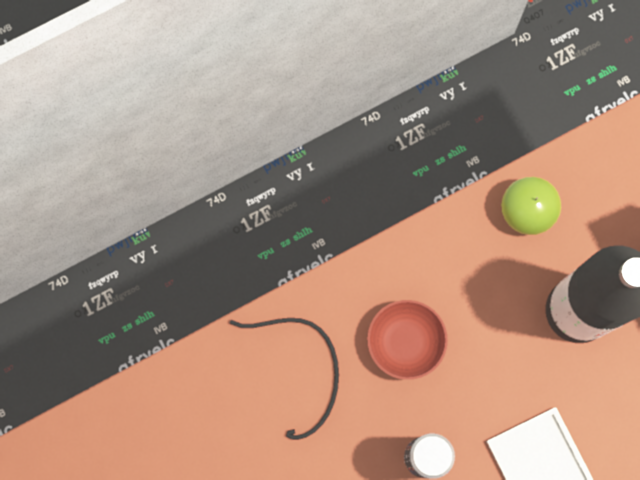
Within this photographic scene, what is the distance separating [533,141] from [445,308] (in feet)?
3.08

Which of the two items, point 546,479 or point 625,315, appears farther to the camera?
point 546,479

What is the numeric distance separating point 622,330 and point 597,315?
0.789 feet

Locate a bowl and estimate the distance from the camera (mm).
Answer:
(407, 339), 1593 mm

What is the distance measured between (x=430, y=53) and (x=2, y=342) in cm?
101.2

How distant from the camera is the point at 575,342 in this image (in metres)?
1.59

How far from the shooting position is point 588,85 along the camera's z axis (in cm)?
247.6

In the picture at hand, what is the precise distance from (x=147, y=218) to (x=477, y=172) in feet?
2.19

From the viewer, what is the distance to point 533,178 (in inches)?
62.15

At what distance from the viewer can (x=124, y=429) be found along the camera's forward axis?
5.178 feet

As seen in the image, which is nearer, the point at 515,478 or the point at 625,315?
the point at 625,315

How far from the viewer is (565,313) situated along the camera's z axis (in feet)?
4.88

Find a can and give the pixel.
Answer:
(429, 456)

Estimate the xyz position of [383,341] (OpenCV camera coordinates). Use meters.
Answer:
(0.084, 0.134, 1.591)

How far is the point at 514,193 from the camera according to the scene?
1.57 m

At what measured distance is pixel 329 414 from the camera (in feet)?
5.17

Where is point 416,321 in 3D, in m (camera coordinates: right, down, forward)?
(0.127, 0.108, 1.596)

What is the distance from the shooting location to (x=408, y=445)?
5.063 feet

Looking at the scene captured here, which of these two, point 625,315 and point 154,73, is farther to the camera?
point 154,73
